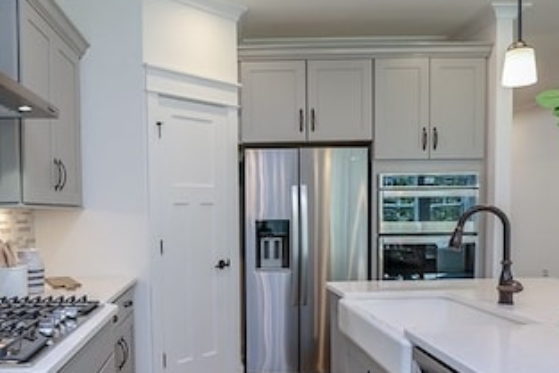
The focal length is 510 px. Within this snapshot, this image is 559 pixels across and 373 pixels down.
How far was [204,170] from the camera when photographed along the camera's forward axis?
359 cm

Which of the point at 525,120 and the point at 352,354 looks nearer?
the point at 352,354

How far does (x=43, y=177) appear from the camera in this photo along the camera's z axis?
2.43 metres

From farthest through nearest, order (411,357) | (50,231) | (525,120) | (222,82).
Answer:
(525,120), (222,82), (50,231), (411,357)

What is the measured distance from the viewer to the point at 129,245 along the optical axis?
3132 mm

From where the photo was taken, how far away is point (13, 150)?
218cm

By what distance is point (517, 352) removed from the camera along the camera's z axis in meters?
1.44

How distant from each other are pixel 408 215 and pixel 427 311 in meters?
1.93

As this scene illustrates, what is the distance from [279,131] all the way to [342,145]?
20.9 inches

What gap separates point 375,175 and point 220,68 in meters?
1.47

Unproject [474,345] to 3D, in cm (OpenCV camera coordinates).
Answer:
(54, 46, 151)

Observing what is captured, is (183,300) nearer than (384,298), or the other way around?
(384,298)

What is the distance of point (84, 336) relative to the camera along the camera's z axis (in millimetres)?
1541

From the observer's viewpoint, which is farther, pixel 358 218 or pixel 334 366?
pixel 358 218

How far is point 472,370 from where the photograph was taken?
1281mm

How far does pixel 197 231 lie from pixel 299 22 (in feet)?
6.35

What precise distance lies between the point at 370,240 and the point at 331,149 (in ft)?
2.53

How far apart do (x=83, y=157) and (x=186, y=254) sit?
925 millimetres

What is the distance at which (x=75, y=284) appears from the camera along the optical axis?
8.71 feet

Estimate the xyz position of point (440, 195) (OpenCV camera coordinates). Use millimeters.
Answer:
(1221, 94, 4233)

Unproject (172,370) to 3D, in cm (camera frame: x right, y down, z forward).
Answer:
(-71, 122, 322)

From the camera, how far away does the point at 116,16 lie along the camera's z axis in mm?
3258

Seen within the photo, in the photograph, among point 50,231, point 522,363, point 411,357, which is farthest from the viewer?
point 50,231
